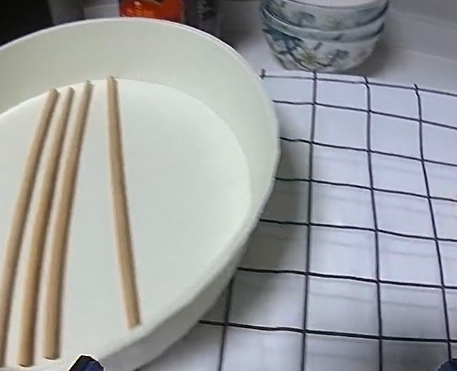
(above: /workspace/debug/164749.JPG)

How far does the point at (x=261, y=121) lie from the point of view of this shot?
25.1 cm.
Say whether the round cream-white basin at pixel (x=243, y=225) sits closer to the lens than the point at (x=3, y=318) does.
Yes.
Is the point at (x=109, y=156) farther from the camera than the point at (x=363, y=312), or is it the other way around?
The point at (x=109, y=156).
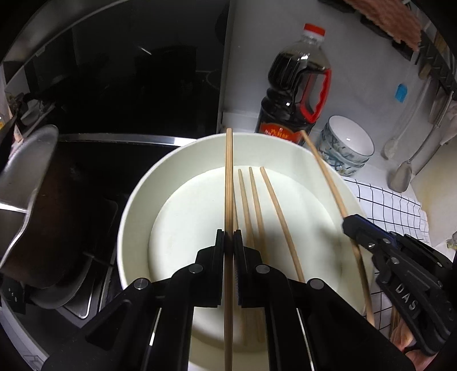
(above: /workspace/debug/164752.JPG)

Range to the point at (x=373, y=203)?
28.9 cm.
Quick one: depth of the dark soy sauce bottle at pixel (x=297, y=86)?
20.4 cm.
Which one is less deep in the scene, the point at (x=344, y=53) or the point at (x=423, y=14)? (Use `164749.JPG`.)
The point at (x=344, y=53).
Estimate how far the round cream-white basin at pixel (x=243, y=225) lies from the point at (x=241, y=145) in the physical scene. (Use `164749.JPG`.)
11.8 cm.
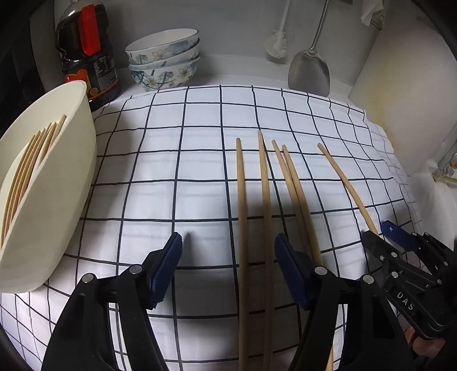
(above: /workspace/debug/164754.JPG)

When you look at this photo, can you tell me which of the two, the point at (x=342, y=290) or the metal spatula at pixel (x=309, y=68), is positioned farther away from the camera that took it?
The metal spatula at pixel (x=309, y=68).
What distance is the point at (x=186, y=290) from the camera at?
11.2 cm.
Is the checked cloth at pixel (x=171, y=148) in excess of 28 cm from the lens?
No.
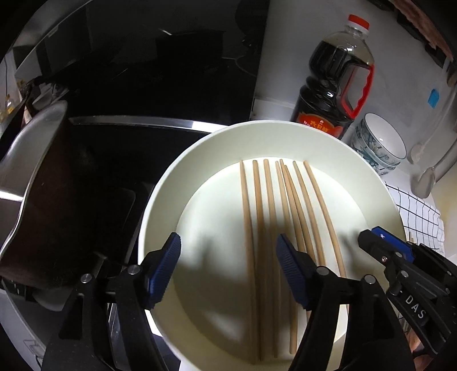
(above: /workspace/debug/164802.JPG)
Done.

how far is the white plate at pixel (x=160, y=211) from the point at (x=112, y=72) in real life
30.3 cm.
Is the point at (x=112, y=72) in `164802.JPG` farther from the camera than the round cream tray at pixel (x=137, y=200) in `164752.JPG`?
Yes.
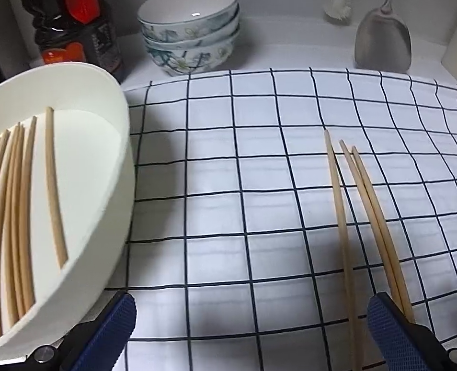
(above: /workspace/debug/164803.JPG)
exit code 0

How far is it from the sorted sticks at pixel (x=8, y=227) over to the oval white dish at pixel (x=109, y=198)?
14.0 cm.
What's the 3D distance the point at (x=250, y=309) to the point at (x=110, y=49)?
32.7 cm.
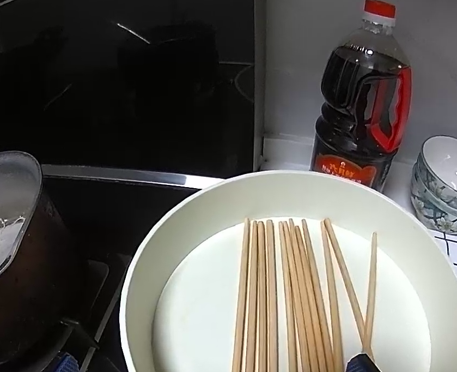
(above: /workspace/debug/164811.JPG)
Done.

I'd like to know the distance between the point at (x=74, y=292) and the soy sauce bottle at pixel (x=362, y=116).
33.0 cm.
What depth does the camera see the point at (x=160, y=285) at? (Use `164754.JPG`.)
6.9 cm.
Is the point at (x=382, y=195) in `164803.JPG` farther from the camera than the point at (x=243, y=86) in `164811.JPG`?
No.
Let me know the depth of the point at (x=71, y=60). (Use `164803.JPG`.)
28.4 cm.
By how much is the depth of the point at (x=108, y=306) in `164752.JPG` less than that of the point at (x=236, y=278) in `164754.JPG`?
7.4 cm.
